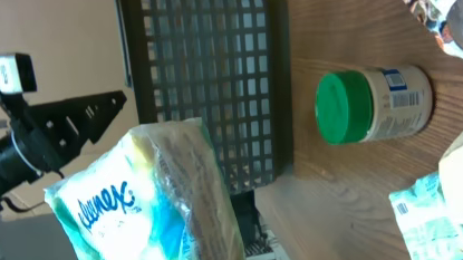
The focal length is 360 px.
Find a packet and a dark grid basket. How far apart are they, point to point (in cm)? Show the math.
Packet: pixel (445, 242), depth ≈ 29.6 cm
Dark grid basket: pixel (196, 40), depth ≈ 56.9 cm
Gap across the image ≈ 35.1 cm
Depth gap = 56.9 - 29.6 = 27.3 cm
Straight-line distance = √(gap across the image² + depth gap²) = √(35.1² + 27.3²) = 44.5 cm
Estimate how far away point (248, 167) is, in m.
0.665
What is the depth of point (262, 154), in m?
0.663
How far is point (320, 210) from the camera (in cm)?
59.5
